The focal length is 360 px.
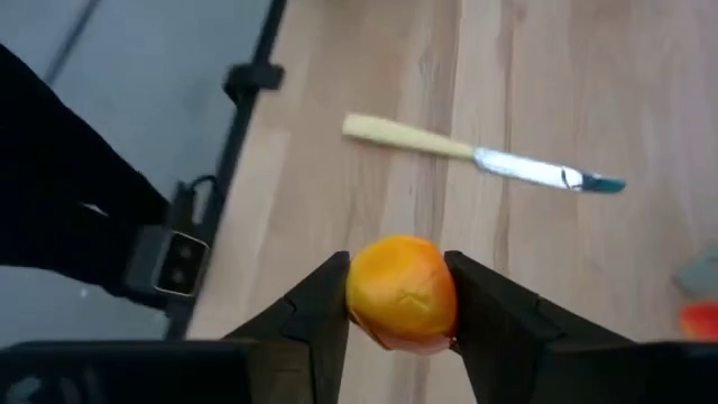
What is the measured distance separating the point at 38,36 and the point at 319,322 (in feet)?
8.080

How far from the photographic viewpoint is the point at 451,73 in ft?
1.050

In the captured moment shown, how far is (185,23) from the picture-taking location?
1631mm

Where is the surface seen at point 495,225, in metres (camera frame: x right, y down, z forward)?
(0.099, 0.016, 0.268)

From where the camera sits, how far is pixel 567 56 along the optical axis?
30.5 centimetres

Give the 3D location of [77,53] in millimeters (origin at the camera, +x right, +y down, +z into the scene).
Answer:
(-1313, -699, 1679)

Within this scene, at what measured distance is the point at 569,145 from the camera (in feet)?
0.913

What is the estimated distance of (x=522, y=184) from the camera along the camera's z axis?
274 millimetres

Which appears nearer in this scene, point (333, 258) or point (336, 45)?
point (333, 258)

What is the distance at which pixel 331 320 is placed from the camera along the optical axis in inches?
2.87

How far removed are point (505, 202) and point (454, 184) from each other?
0.039m

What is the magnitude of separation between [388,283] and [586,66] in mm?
307

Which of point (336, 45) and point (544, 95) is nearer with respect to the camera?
point (544, 95)

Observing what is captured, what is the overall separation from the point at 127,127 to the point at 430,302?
1693 mm

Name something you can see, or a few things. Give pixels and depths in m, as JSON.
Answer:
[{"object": "small orange fruit", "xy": [401, 293], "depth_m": 0.086}]

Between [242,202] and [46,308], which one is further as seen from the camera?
[46,308]

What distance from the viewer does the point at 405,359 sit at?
0.247 metres

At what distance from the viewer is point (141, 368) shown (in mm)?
36
